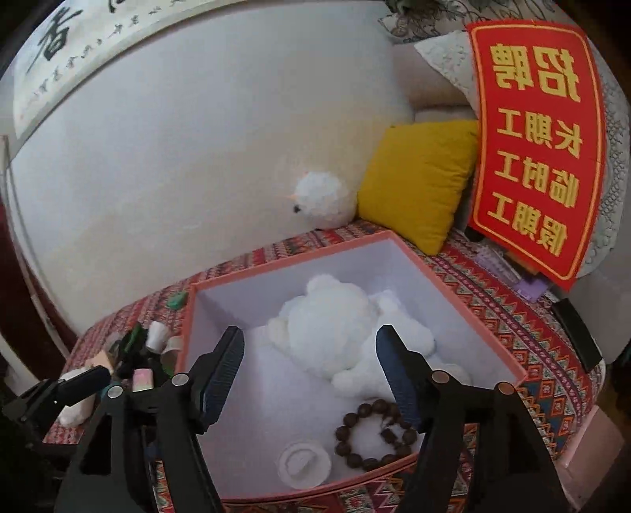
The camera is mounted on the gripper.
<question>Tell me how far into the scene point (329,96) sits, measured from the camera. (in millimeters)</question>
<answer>Point (329,96) sits about 618 millimeters away.</answer>
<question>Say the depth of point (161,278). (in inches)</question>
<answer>That's 29.4 inches.</answer>
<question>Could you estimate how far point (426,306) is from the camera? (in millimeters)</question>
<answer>The camera is 321 millimeters from point (426,306).</answer>
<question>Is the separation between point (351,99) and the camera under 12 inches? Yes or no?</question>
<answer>no</answer>
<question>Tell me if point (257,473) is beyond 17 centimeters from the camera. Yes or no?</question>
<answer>yes</answer>
